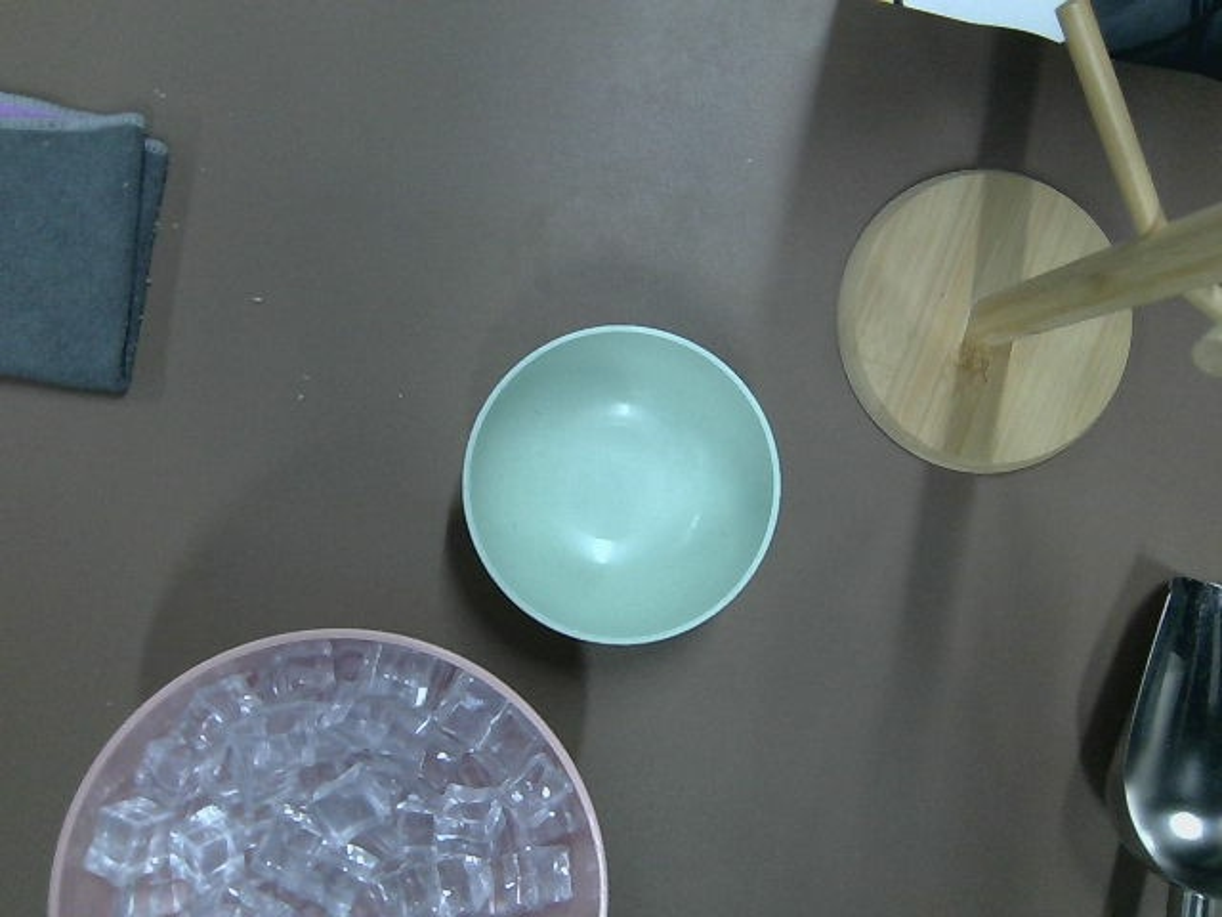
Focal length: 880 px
will need to grip the pale green bowl at column 621, row 469, how wide is it -> approx. 13.4cm
What's the camera's distance to the pale green bowl at column 621, row 469? -> approx. 41.8cm
